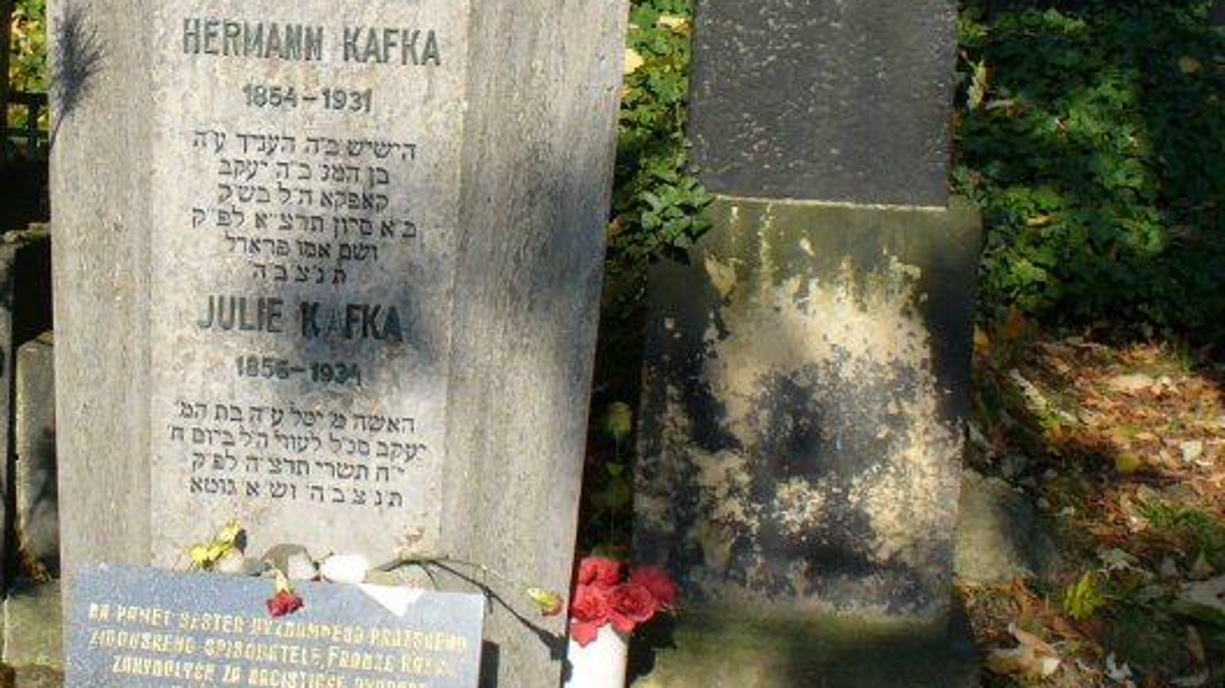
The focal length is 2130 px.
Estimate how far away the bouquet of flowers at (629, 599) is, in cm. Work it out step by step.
Edge pixels: (569, 601), (675, 601)
Real size ≈ 20.9 cm
Size in pixels = 675 - 569 = 106 px
Depth = focal length · real size / size in pixels = 2130 · 20.9 / 106 = 420.0 cm
